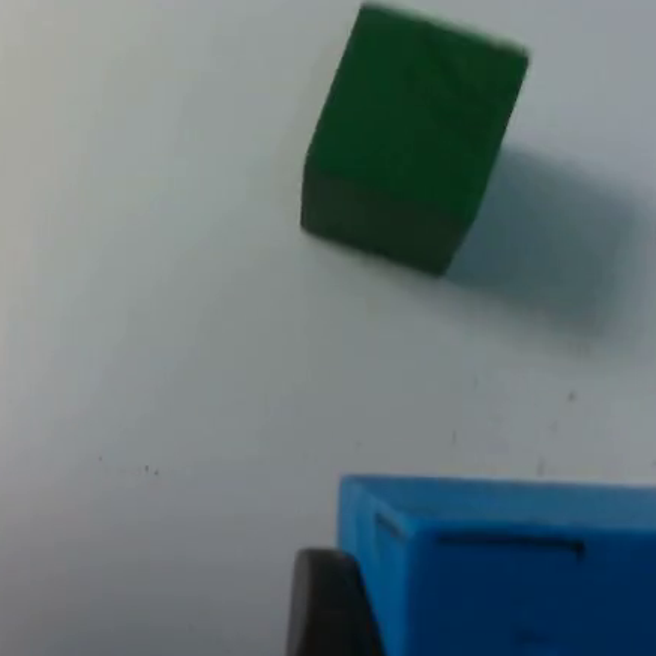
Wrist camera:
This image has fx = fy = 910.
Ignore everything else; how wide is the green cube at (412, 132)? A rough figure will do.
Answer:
5 centimetres, roughly.
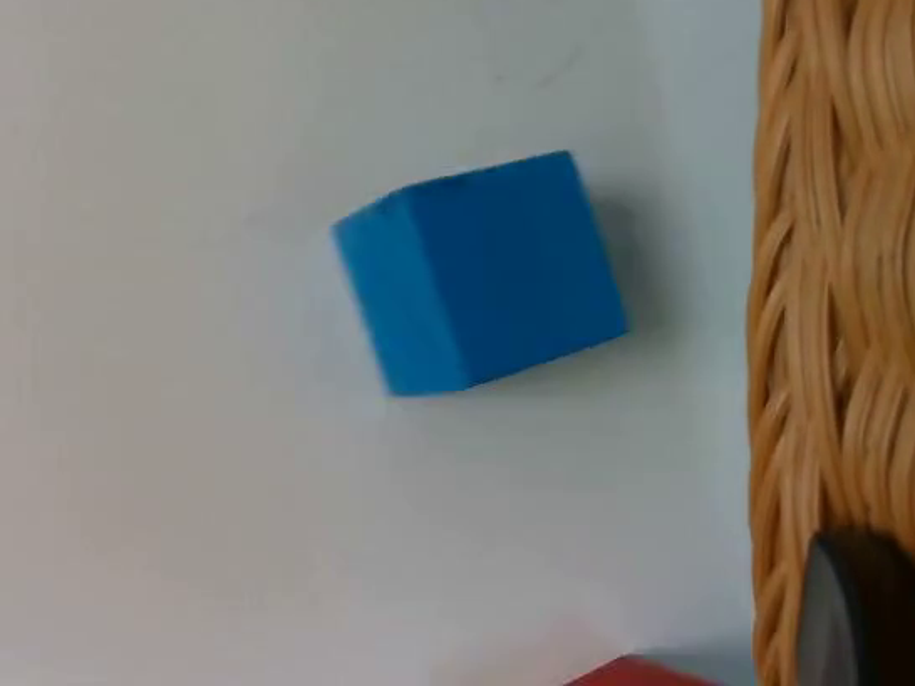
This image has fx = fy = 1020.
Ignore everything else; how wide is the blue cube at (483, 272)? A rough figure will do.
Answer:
7 centimetres, roughly.
